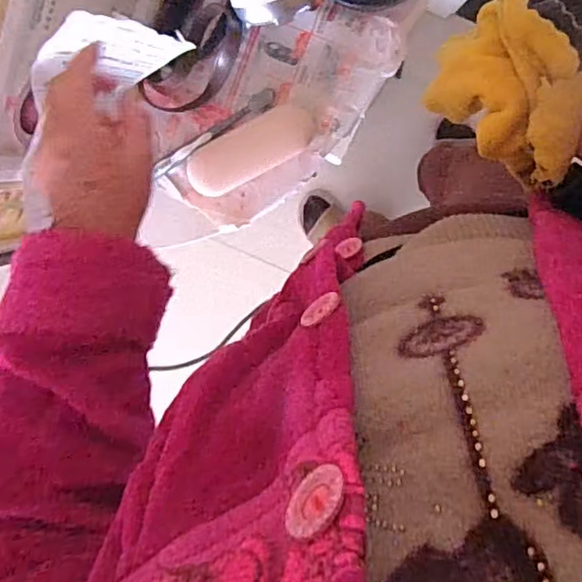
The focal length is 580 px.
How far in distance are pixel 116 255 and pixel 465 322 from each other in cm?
23.3

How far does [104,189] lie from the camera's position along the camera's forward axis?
370 millimetres

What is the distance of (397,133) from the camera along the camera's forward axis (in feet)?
4.000

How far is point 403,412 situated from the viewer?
230 mm

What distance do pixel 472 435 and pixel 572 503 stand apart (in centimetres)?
3.4

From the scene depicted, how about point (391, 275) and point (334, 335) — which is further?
point (391, 275)

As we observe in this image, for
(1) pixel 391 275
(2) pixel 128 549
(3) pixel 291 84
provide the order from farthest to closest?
(3) pixel 291 84 > (1) pixel 391 275 > (2) pixel 128 549

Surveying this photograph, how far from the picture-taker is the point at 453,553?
0.644 ft

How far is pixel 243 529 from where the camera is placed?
8.51 inches

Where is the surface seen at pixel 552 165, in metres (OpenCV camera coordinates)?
(0.181, -0.089, 0.384)

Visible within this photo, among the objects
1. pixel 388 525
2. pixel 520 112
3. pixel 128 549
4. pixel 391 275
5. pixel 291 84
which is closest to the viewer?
pixel 388 525

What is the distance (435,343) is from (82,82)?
0.944 feet

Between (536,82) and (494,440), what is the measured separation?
27.6 cm

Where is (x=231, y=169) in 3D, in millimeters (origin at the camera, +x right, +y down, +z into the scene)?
(-57, -122, 551)

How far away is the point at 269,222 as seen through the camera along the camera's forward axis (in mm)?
1297

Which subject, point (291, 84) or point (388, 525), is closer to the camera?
point (388, 525)

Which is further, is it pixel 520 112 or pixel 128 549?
pixel 520 112

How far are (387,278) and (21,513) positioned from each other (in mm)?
227

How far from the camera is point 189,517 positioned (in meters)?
0.229

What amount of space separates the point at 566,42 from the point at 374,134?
0.915m

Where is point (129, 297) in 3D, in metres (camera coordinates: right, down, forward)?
(-0.103, -0.002, 0.390)

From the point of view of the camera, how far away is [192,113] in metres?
0.559

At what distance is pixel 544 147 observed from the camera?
0.379 m
